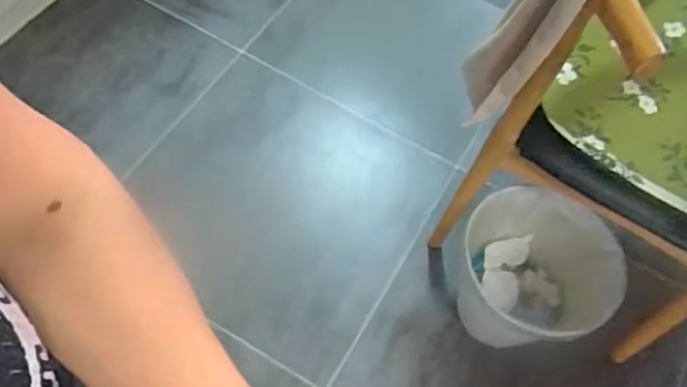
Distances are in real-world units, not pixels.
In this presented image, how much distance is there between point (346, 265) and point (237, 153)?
369 mm

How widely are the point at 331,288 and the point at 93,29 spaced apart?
87.5 centimetres

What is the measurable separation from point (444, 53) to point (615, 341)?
2.478 ft

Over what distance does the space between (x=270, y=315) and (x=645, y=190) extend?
68.0 centimetres

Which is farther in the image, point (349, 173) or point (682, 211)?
point (349, 173)

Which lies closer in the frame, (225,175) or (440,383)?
(440,383)

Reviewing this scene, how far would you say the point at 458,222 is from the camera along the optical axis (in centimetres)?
123.5

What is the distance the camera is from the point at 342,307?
1.202 m

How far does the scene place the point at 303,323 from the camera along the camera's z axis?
3.883ft

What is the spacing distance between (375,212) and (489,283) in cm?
30.2

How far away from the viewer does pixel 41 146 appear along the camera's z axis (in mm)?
274

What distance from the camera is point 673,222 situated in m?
0.873

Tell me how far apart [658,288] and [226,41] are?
1.074m

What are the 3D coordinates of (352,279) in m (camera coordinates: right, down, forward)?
(0.017, 0.170, 1.232)

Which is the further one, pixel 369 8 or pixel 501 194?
pixel 369 8

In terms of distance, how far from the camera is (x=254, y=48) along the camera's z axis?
147.8 cm

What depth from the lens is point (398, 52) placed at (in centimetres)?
152.7

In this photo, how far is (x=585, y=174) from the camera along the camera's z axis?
904 millimetres

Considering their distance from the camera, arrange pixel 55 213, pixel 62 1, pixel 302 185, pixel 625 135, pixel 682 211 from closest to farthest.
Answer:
pixel 55 213 < pixel 682 211 < pixel 625 135 < pixel 302 185 < pixel 62 1

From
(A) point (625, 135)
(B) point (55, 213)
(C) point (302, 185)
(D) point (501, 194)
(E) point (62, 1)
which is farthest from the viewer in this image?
(E) point (62, 1)

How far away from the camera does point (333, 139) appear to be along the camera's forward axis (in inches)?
55.82

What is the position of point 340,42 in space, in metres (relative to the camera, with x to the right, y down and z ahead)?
(-0.006, -0.369, 1.532)

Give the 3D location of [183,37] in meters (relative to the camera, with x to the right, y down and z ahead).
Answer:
(-0.387, -0.377, 1.513)
